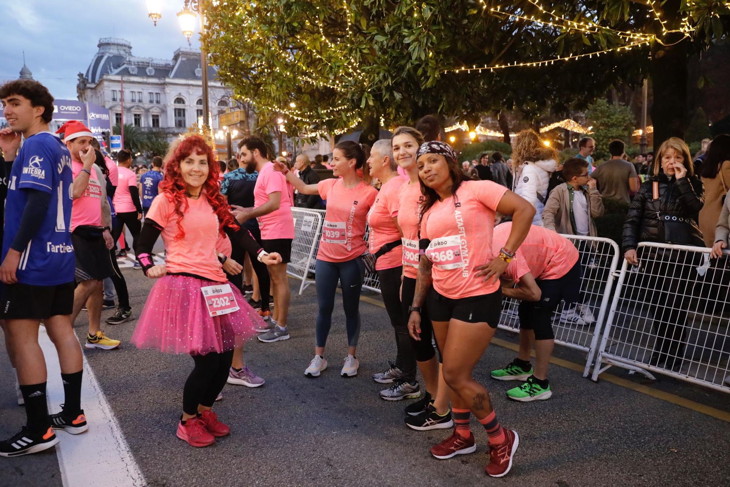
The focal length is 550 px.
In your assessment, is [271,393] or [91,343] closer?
[271,393]

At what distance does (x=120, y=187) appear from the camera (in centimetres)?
852

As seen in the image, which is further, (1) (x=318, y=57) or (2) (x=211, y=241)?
(1) (x=318, y=57)

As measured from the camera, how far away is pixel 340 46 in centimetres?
957

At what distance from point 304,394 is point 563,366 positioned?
237cm

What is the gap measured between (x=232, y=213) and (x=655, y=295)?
138 inches

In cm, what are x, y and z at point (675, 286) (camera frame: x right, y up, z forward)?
(252, -35, 448)

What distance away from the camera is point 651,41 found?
661 centimetres

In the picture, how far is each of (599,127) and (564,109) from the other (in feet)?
70.0

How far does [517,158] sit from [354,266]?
2.90 meters

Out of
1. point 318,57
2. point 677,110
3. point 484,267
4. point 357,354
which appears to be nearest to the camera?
point 484,267

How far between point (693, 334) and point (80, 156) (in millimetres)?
5716

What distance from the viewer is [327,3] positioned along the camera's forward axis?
30.4 feet

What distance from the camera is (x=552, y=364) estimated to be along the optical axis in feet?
16.6

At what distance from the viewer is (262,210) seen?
17.4ft

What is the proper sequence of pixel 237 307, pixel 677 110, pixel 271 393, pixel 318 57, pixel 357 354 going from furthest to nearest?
pixel 318 57 → pixel 677 110 → pixel 357 354 → pixel 271 393 → pixel 237 307

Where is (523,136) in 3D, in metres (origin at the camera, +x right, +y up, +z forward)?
(1.87, 1.26, 6.49)

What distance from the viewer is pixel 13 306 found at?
3359mm

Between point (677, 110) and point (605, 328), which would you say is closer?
point (605, 328)

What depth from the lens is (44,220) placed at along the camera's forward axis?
3416mm

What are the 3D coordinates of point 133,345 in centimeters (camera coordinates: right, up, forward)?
(-240, -106, 572)

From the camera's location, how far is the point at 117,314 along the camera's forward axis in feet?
21.6

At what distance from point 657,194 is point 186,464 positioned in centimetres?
429
